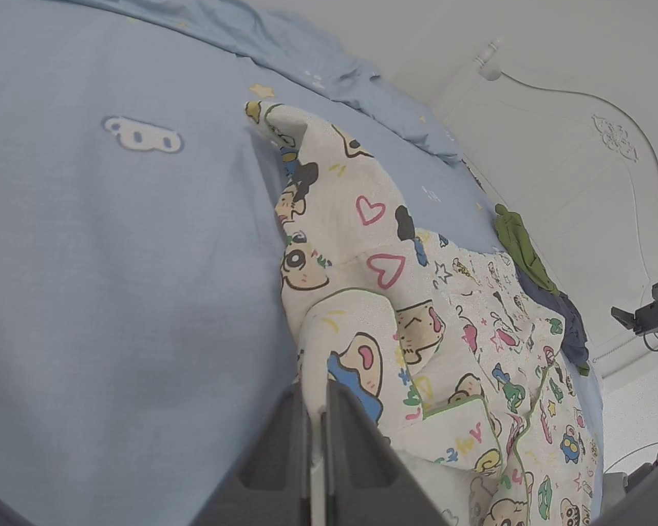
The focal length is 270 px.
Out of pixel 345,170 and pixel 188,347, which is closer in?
pixel 188,347
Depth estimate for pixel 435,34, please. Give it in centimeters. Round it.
121
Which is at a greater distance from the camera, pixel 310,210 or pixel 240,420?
pixel 310,210
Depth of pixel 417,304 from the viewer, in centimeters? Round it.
14
